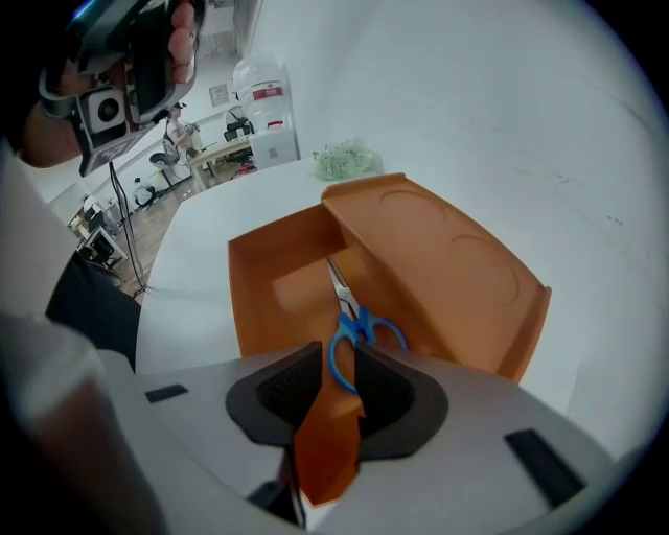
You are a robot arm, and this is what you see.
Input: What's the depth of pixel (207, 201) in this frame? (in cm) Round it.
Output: Estimated at 38 centimeters.
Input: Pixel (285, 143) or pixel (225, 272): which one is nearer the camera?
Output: Pixel (225, 272) is the nearer one.
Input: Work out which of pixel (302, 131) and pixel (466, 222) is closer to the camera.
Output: Pixel (466, 222) is closest.
